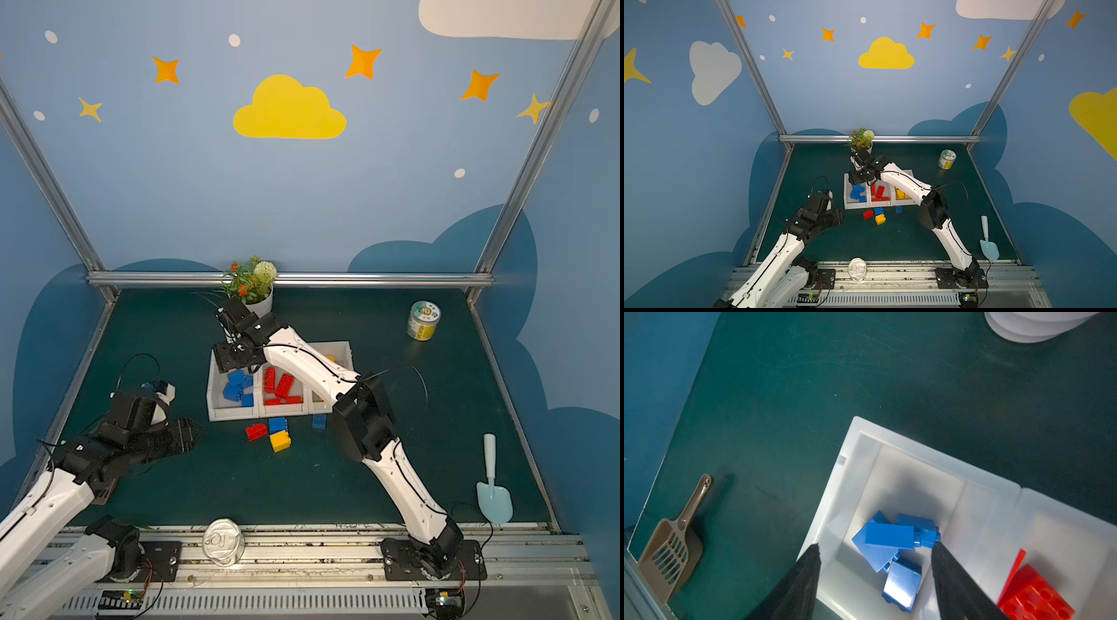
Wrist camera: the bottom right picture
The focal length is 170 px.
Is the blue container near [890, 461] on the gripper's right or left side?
right
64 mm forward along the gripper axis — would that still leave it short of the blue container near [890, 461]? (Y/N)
Y.
